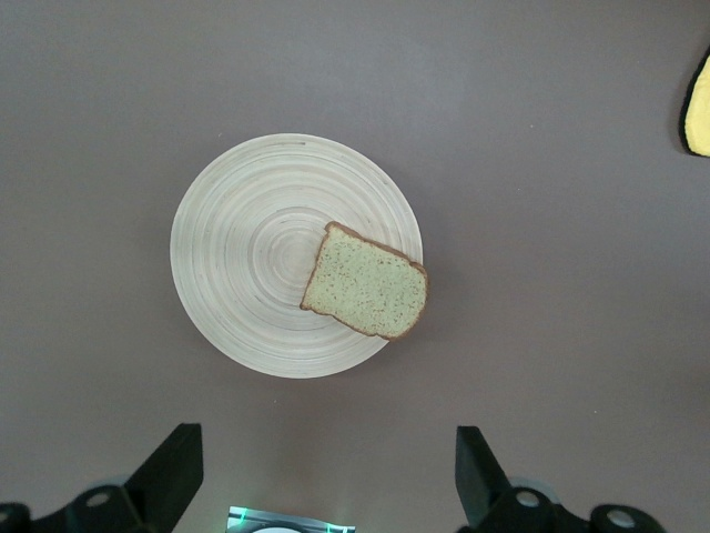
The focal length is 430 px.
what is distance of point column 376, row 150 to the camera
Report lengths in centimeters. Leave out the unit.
52.0
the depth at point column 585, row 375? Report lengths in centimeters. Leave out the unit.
60.0
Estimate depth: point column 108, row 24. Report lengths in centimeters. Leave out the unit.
47.7
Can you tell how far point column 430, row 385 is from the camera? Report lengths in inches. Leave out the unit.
23.7
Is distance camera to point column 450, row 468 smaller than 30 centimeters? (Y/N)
N
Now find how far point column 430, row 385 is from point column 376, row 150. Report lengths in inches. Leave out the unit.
12.9
